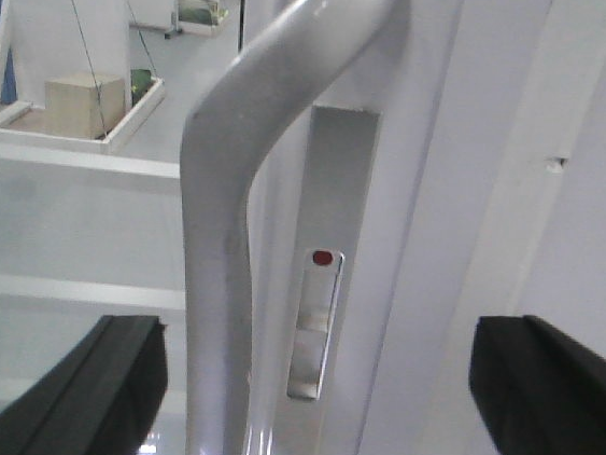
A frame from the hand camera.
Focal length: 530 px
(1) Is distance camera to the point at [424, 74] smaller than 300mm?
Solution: Yes.
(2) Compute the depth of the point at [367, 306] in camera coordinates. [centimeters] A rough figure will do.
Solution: The camera is 24cm from the point at [367, 306].
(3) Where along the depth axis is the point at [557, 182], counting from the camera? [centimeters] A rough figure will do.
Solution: About 22cm.
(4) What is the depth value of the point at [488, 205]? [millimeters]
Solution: The point at [488, 205] sits about 223mm away.
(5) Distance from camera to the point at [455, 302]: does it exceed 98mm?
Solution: Yes.
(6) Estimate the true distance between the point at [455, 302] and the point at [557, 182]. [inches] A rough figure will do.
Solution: Just about 3in.
